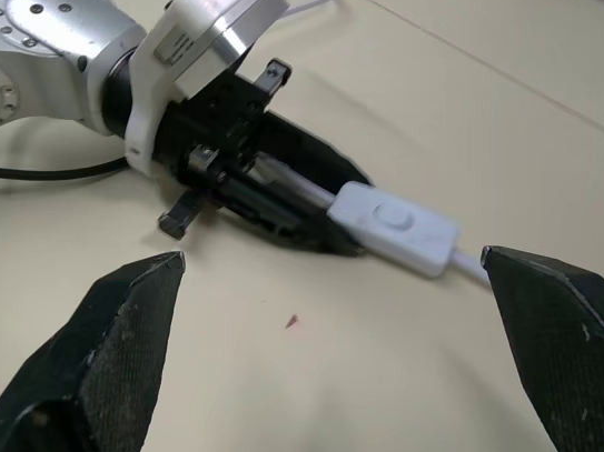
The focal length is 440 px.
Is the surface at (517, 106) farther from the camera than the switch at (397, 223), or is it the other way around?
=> The farther one is the surface at (517, 106).
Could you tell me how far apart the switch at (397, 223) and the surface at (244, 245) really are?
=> It comes to 75 millimetres.
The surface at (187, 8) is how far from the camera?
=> The surface at (187, 8) sits about 144 millimetres away.
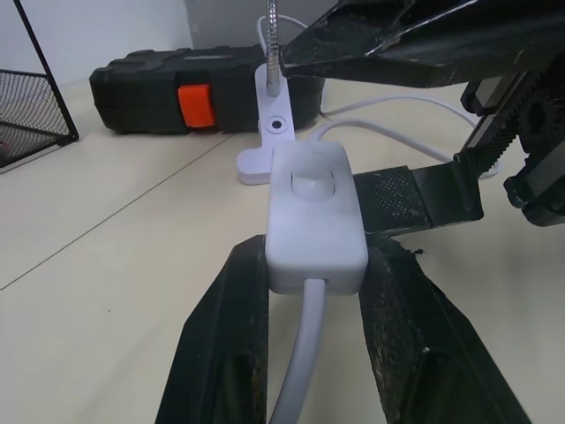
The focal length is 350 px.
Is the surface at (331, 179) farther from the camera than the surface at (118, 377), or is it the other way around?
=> The farther one is the surface at (118, 377).
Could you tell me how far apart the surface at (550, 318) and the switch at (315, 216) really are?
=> It comes to 149 millimetres.
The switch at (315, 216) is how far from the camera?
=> The switch at (315, 216) sits about 87 millimetres away.
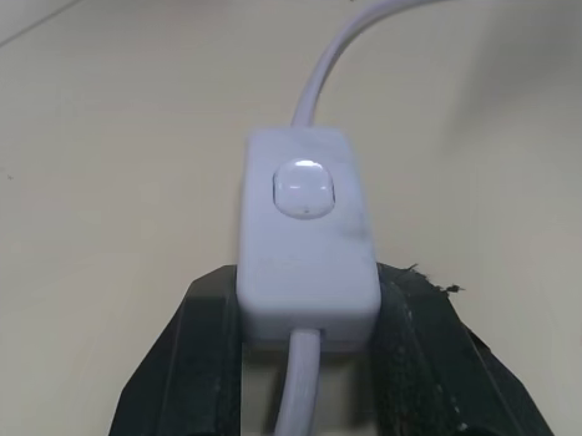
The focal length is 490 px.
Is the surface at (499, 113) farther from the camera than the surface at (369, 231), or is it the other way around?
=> The farther one is the surface at (499, 113).
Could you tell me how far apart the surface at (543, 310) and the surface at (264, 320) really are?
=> It comes to 64 millimetres.
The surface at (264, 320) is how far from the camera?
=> The surface at (264, 320) sits about 79 millimetres away.
